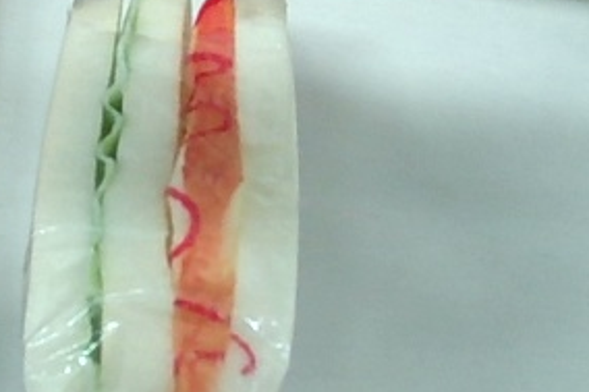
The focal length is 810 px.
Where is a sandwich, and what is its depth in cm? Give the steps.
Location: (166, 305)
Opposite edges: (23, 337), (291, 337)
Size in the image = 291 − 23 = 268 px
Physical size ≈ 4.3 cm
Distance = focal length × physical size ÷ size in the image = 810 × 4.3 ÷ 268 = 13.0 cm
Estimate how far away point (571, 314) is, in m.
0.274
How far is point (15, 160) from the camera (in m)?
0.269
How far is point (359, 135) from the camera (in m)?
0.260
